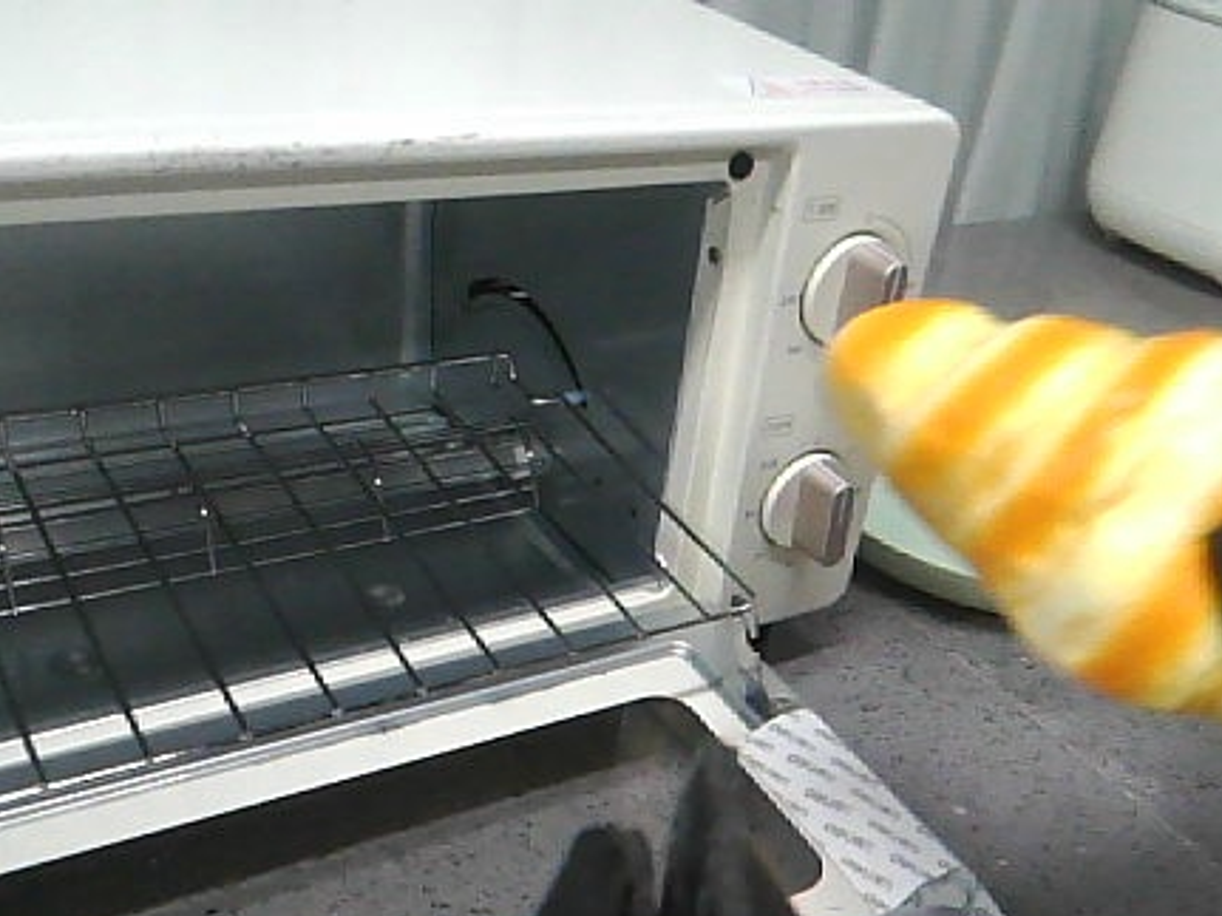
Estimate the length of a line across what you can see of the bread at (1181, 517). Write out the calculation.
Actual span ≈ 7.4 cm
Edge pixels: (1143, 705), (1220, 333)
Span in the image = √((1220 − 1143)² + (705 − 333)²) = 380 px
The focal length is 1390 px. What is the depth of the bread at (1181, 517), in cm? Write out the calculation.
Distance from the camera = focal length × actual span / span in the image = 1390 × 7.4 / 380 = 27.1 cm
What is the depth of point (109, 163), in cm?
29.2
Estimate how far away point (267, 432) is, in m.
0.56
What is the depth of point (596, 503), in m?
0.50
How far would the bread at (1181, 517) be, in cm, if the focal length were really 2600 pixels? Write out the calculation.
Distance from the camera = focal length × actual span / span in the image = 2600 × 7.4 / 380 = 50.6 cm
